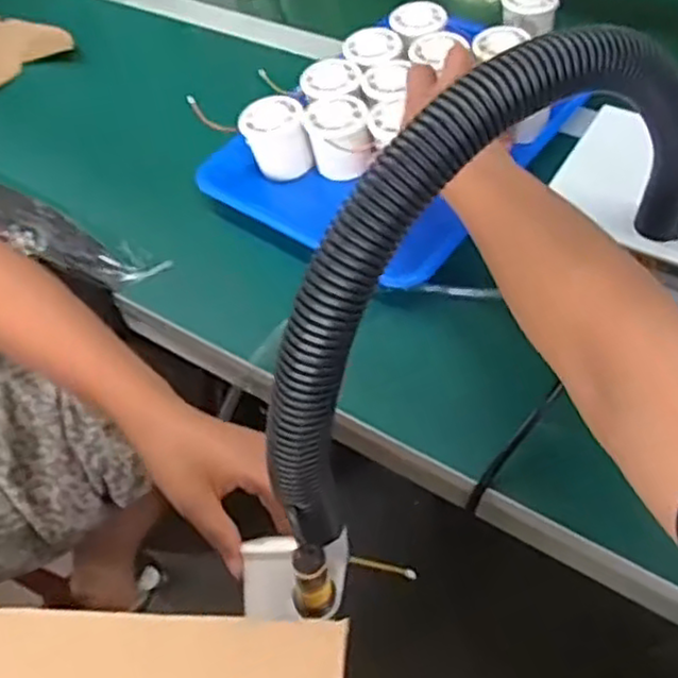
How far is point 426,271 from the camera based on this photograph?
573mm

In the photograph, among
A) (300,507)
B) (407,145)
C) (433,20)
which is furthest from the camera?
(433,20)

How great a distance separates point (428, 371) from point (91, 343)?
0.796ft

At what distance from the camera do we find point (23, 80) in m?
0.84

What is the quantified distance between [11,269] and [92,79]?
1.100 ft

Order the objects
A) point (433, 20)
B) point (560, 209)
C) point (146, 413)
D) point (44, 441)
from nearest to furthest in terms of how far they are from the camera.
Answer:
point (560, 209), point (146, 413), point (433, 20), point (44, 441)

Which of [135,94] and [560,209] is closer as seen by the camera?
[560,209]

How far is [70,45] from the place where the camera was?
0.85 metres

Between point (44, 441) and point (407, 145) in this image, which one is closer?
point (407, 145)

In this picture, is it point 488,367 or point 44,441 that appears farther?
point 44,441

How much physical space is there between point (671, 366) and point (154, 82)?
646 mm

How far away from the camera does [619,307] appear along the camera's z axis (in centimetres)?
34.1

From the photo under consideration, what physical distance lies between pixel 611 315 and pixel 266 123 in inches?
15.83

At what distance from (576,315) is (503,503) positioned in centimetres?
17.2

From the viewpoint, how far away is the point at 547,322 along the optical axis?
372mm

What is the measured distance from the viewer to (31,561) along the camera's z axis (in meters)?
0.84

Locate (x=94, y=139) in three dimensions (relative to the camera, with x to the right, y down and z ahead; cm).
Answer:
(-24.3, -20.2, 75.7)

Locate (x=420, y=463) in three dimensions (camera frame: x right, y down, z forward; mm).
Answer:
(57, 84, 508)

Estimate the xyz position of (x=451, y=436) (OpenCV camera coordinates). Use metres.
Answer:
(0.086, 0.072, 0.558)

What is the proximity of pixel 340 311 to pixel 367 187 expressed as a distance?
50 mm

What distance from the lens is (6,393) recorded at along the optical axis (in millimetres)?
773

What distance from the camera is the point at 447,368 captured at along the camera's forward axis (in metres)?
0.56

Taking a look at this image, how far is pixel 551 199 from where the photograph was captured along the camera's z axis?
0.42 m
